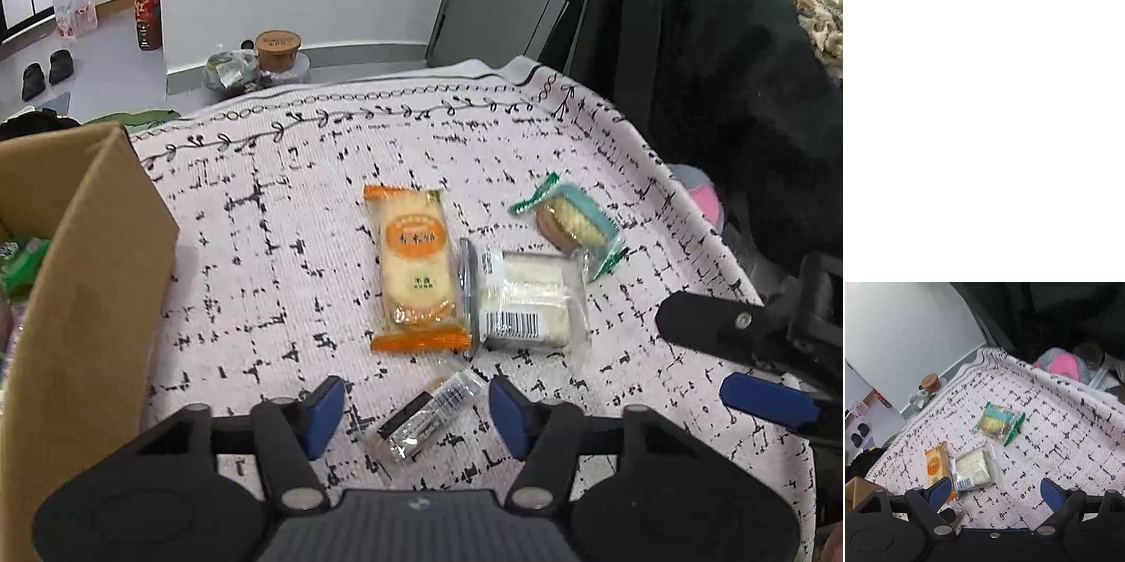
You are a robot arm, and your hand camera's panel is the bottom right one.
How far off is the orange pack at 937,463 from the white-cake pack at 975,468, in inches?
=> 2.8 in
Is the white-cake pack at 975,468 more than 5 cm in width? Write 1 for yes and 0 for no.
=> 1
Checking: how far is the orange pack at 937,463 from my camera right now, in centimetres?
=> 26.7 cm
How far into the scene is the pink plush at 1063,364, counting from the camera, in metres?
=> 0.242 m
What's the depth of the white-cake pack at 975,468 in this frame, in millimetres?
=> 236 mm
